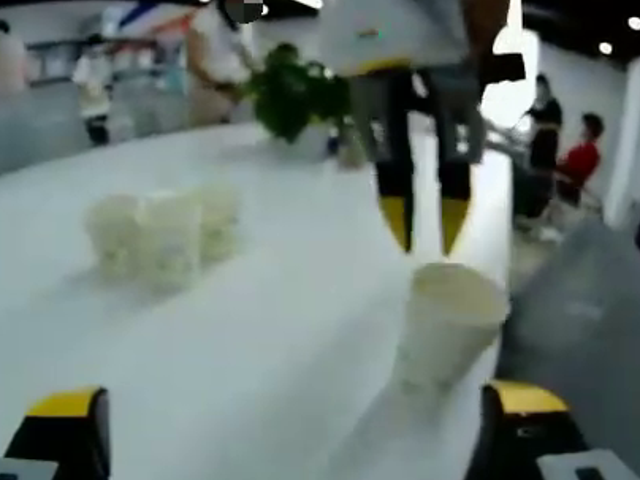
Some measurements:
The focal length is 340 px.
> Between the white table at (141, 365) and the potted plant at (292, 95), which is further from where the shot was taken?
potted plant
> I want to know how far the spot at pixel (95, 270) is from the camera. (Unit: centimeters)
34.4
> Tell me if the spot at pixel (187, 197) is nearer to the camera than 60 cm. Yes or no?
yes
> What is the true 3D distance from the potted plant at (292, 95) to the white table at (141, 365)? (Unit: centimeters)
71.1
